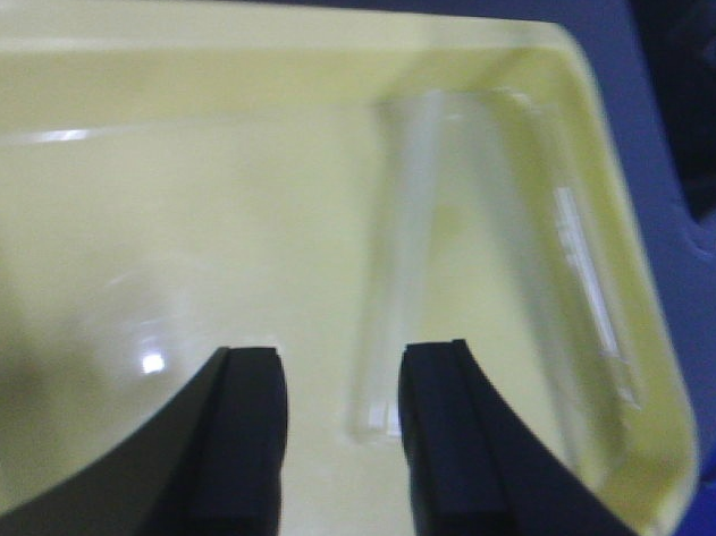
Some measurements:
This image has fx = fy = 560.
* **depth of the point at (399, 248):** 25.3 centimetres
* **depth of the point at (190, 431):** 8.0 centimetres
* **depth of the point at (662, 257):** 42.9 centimetres
